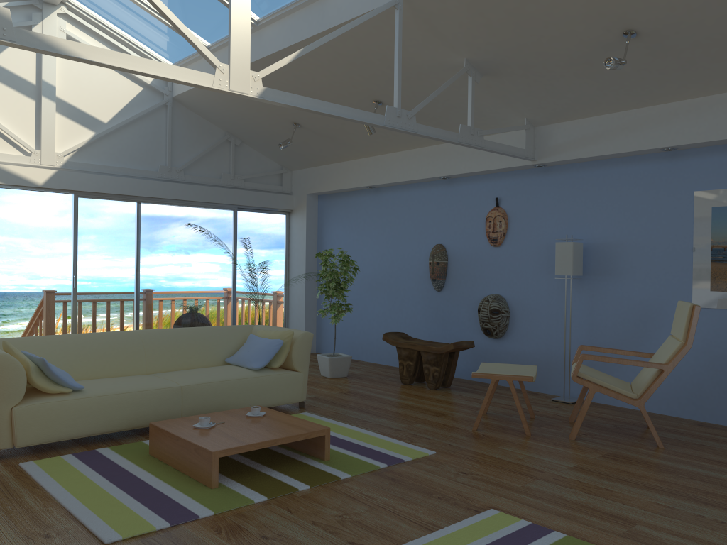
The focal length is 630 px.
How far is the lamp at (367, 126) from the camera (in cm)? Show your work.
Opposite edges: (377, 99), (368, 135)
True span: about 36.8 cm
Span in pixels = sqrt((377 - 368)^2 + (135 - 99)^2) = 37 px
Distance from the camera = focal length * true span / span in pixels = 630 * 36.8 / 37 = 626.6 cm
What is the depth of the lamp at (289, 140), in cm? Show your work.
Opposite edges: (298, 123), (281, 149)
True span: about 37.2 cm
Span in pixels = sqrt((298 - 281)^2 + (149 - 123)^2) = 31 px
Distance from the camera = focal length * true span / span in pixels = 630 * 37.2 / 31 = 756.0 cm
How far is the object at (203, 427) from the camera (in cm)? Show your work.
Opposite edges: (193, 426), (215, 425)
True span: about 13.7 cm
Span in pixels = sqrt((215 - 193)^2 + (426 - 425)^2) = 22 px
Distance from the camera = focal length * true span / span in pixels = 630 * 13.7 / 22 = 392.3 cm
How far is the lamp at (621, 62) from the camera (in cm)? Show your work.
Opposite edges: (634, 30), (608, 69)
True span: about 33.0 cm
Span in pixels = sqrt((634 - 608)^2 + (69 - 30)^2) = 47 px
Distance from the camera = focal length * true span / span in pixels = 630 * 33.0 / 47 = 442.3 cm
